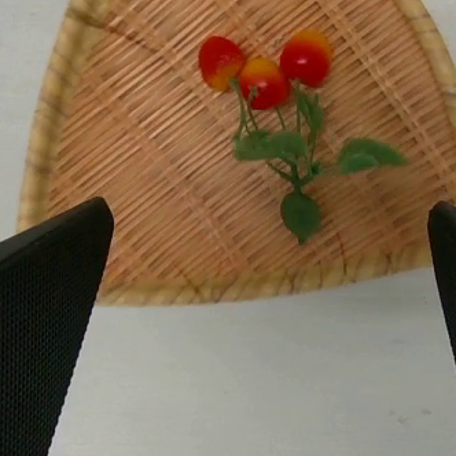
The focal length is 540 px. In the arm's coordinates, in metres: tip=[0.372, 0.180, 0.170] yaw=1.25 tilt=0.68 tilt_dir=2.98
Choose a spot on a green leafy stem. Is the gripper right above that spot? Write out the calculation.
Green leafy stem: pixel (298, 157)
Spot straight below the gripper: (315, 127)
Gap right in the picture ≈ -0.009 m
Gap up in the picture ≈ -0.017 m
Picture right, in the arm's axes = (cos(yaw), sin(yaw)) = (cos(1.25), sin(1.25)) = (0.315, 0.949)
Picture up, in the arm's axes = (-sin(yaw), cos(yaw)) = (-0.949, 0.315)
Move = gap right · picture right + gap up · picture up = -0.009 · (0.315, 0.949) + (-0.017) · (-0.949, 0.315) = (0.013, -0.014) m
New position = tip + move = (0.372, 0.180) + (0.013, -0.014) = (0.385, 0.166) m
Distance to move = √(0.013² + (-0.014)²) = 0.019 m
Lined up (within 0.02 m)? 0.019 < 0.02, so yes
